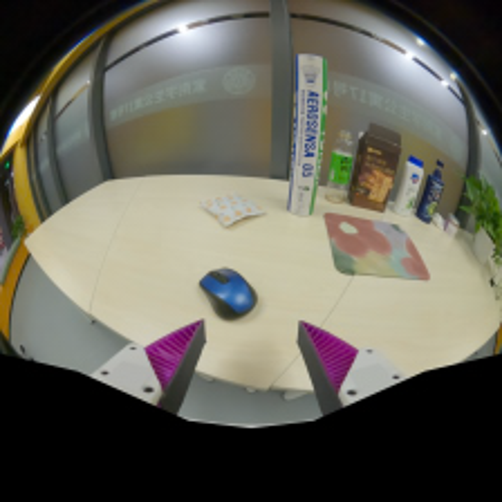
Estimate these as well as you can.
Operator: With x increasing toward the image's left edge, which of the blue computer mouse or the green pack has the larger x?
Robot: the blue computer mouse
Operator: Suppose the image is mirrored top-to-bottom; is the small white packet at (234, 211) then positioned lower in it than the blue computer mouse?
Robot: yes
Operator: Suppose the green pack is to be moved into the blue computer mouse's column of the photo. Is the needed shift toward the left?
Robot: yes
Operator: Suppose the robot wants the blue-white carton at (408, 189) to leave its view as fast as possible. Should it rotate the camera left or right?
Robot: left
